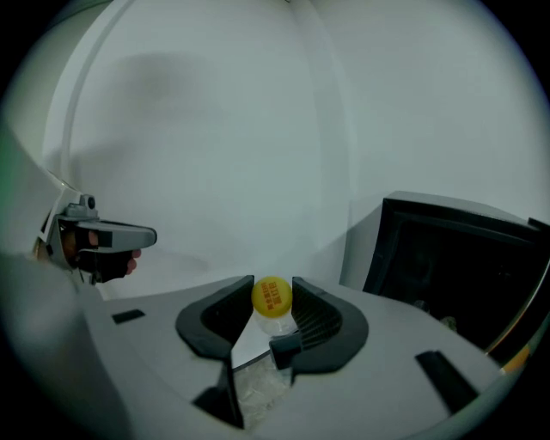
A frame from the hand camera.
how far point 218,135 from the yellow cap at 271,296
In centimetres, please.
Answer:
40.7
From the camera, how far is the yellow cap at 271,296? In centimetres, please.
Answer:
9.7
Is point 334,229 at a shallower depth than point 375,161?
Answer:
no
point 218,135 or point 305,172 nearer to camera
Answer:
point 218,135
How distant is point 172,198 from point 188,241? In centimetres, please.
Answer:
12.6
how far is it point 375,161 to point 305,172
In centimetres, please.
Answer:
29.8
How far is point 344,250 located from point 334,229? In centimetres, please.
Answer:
11.3
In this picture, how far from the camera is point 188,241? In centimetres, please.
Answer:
32.4
